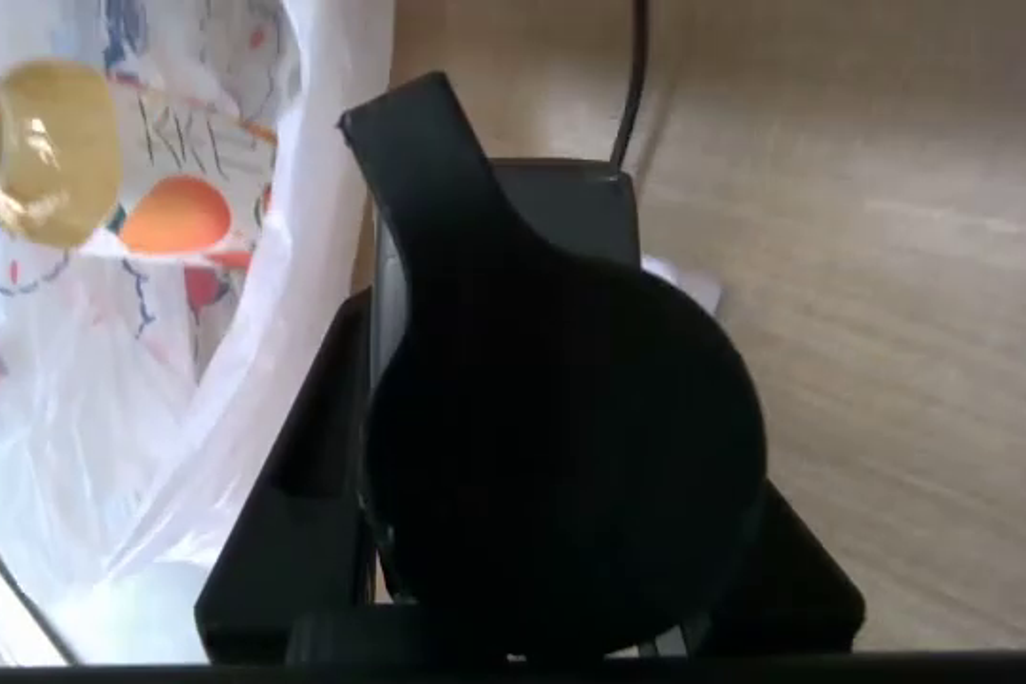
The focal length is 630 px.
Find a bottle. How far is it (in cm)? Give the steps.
Position in the image: (109, 168)
Endpoints: (43, 241), (83, 65)
Size in the image = √((83 - 43)² + (241 - 65)²) = 180 px
Real size ≈ 6.3 cm
Depth = focal length × real size / size in the image = 630 × 6.3 / 180 = 22.1 cm
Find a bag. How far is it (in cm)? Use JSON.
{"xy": [137, 360], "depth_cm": 33.3}
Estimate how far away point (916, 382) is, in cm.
19.0
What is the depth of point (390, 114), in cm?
6.1
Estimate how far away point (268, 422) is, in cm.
26.6
